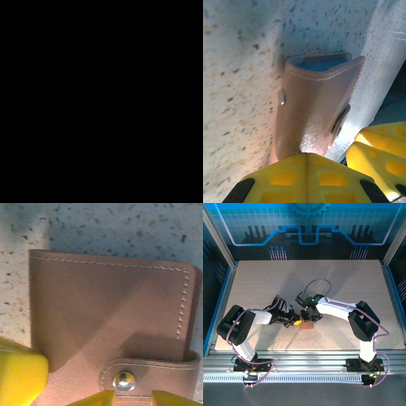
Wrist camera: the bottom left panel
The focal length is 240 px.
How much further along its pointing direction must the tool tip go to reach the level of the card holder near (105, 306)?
2.3 cm
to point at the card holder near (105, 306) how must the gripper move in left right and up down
left by 1.2 cm, up by 3.1 cm
